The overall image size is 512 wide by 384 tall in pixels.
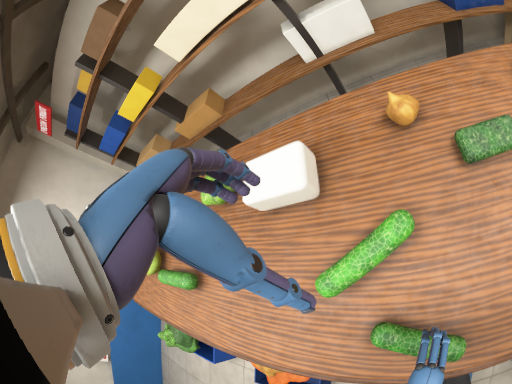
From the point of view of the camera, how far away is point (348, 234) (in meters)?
0.557

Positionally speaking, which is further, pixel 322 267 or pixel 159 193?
pixel 322 267

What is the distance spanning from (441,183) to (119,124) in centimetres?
237.2

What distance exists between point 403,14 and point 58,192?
412.4 cm

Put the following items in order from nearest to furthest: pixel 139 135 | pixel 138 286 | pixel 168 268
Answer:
pixel 138 286, pixel 168 268, pixel 139 135

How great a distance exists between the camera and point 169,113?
155.7 cm

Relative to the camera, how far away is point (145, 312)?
7.887 ft

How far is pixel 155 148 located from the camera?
2.069 metres

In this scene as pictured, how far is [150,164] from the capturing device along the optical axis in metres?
0.094

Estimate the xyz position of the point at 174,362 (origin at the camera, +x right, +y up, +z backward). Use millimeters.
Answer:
(-1176, -2459, -2043)

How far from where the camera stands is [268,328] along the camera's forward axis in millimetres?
608

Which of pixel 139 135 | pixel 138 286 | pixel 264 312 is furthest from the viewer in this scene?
pixel 139 135

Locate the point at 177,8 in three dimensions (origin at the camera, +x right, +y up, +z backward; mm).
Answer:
(-616, 1441, -1052)

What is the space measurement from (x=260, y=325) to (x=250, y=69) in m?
1.943

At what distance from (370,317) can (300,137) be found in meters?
0.699

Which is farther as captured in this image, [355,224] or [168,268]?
[168,268]

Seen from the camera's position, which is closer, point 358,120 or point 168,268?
point 358,120

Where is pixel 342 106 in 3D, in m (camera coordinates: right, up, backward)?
(0.344, 0.340, -0.712)

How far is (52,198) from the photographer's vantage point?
183.8 cm

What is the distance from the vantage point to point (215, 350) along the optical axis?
1395mm

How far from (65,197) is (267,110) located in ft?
9.952

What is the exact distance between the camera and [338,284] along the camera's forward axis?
1.500 ft

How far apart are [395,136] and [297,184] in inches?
14.59
